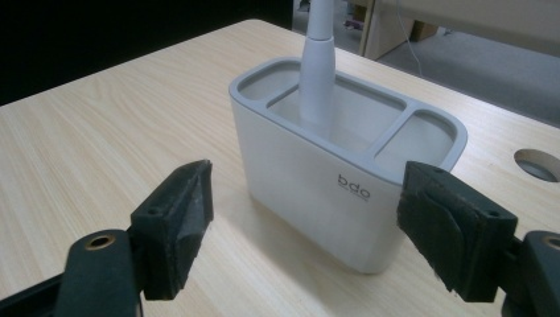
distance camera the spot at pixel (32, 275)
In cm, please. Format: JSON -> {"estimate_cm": 22.3}
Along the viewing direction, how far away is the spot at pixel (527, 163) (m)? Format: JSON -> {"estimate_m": 0.338}
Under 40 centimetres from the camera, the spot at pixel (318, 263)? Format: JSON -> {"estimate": true}
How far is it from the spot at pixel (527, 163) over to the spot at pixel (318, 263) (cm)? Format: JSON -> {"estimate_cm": 29.5}
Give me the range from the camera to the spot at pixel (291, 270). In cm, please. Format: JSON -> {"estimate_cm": 22.6}
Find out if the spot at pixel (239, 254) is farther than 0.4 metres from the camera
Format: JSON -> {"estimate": false}
